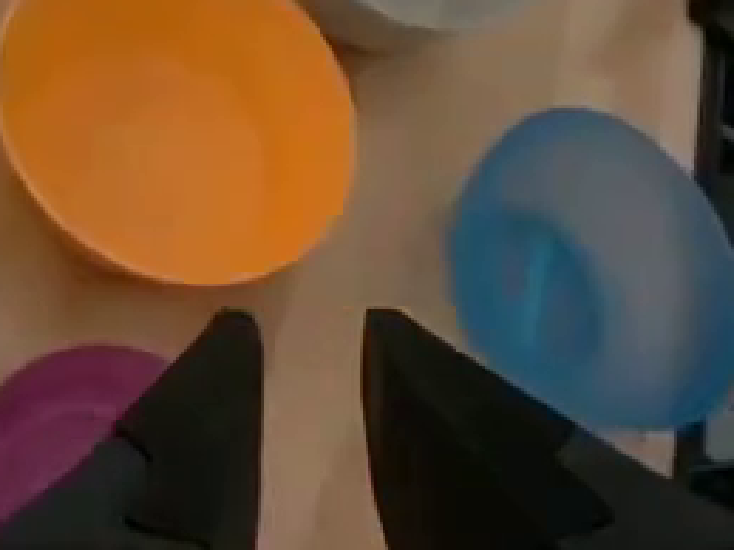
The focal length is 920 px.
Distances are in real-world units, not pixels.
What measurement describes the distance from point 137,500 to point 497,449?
0.028 metres

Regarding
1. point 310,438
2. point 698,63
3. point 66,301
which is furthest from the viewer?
point 698,63

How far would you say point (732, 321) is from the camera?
20.08 inches

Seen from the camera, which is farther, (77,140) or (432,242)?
(432,242)

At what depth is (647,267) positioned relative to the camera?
0.535 metres

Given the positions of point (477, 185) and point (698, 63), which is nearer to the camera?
point (477, 185)

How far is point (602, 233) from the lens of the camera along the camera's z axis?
54.2cm

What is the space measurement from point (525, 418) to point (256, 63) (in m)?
0.409

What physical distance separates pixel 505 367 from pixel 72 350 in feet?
0.734

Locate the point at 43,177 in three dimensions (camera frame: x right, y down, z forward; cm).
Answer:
(-15.0, -4.5, 41.0)

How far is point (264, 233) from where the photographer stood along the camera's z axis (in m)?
0.448

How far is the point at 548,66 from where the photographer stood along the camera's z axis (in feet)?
2.050

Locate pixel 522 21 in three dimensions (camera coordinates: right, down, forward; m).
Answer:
(0.104, -0.173, 0.629)

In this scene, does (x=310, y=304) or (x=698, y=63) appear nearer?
(x=310, y=304)

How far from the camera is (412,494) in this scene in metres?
0.090

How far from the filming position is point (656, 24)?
70.0 centimetres

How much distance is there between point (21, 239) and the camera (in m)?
0.405

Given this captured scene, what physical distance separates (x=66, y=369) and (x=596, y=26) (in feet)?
1.495

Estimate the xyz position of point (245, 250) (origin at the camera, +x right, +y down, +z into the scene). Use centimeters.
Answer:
(-6.0, -1.2, 44.2)

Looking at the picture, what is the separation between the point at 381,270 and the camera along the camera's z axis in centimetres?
50.3

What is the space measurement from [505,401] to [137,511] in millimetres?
36

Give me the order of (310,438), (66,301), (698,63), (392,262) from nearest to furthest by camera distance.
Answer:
1. (66,301)
2. (310,438)
3. (392,262)
4. (698,63)

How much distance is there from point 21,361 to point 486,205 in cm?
25.5
